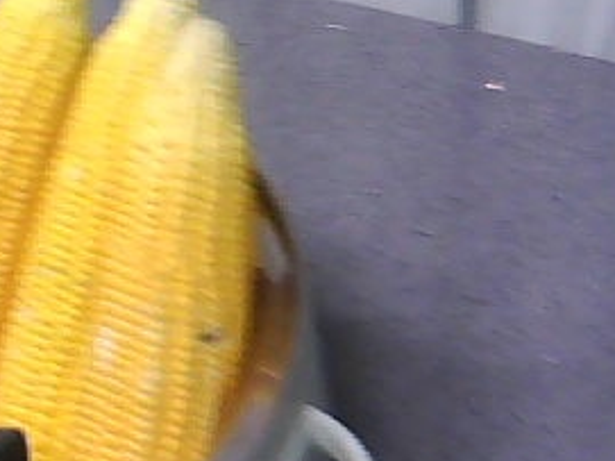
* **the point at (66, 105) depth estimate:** 0.400 m.
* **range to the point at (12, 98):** 0.391 m.
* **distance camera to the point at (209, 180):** 0.336 m.
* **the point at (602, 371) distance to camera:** 0.497 m.
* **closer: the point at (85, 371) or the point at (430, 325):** The point at (85, 371).
